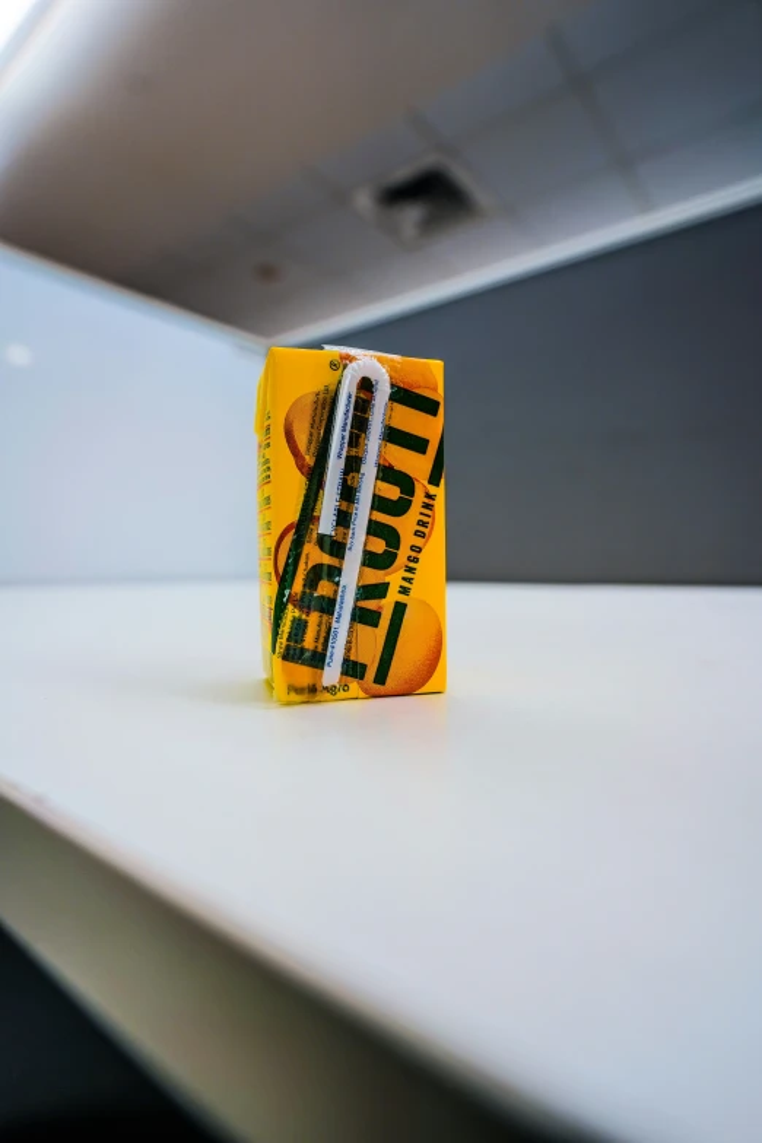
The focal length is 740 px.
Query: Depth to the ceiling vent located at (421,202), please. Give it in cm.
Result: 342.2 centimeters
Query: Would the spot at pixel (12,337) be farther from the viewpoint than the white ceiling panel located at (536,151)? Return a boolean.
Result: True
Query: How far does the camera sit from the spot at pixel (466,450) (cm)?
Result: 412.3 centimeters
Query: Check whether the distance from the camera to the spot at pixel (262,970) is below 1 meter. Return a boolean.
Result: True
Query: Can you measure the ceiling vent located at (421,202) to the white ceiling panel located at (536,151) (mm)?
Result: 584 millimeters
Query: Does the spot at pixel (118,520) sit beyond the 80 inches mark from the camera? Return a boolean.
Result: True
